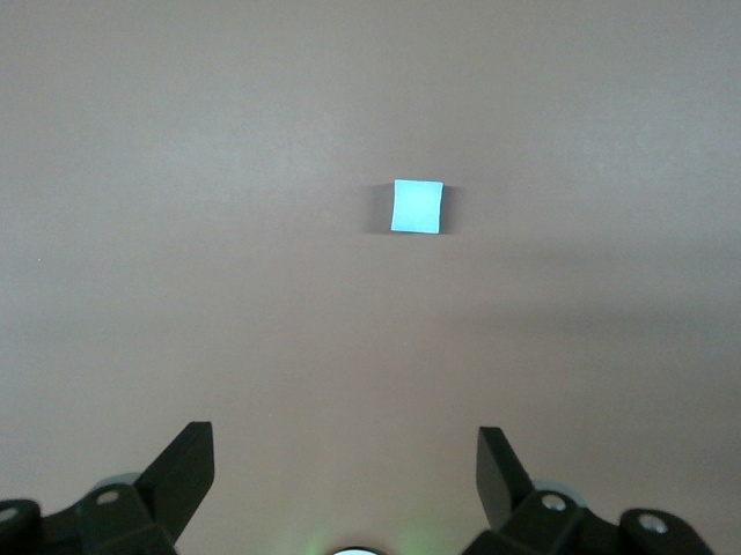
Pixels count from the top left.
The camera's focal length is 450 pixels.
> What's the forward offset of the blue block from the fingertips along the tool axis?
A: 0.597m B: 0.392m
B: 0.392m
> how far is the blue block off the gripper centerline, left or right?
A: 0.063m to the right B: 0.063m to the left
A: 0.063m to the right
